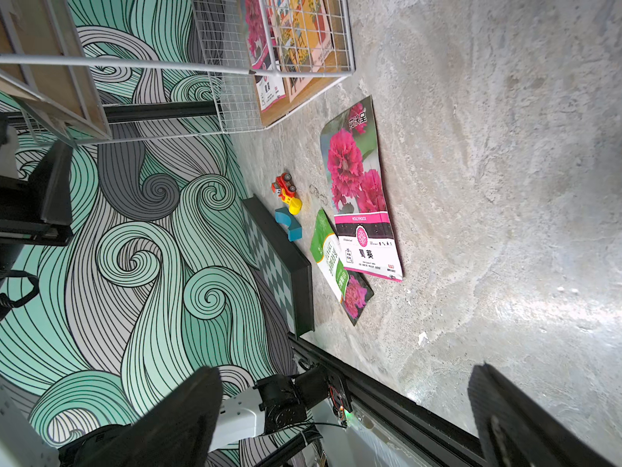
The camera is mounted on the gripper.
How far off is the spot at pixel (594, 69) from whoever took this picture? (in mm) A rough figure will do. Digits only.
103
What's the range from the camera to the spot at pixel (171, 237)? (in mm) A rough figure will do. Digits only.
802
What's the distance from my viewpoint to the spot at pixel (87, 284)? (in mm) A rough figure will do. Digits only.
726
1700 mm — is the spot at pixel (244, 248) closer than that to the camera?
yep
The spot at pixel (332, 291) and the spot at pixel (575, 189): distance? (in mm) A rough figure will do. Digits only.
352
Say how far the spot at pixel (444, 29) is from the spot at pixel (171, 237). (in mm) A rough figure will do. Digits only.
815
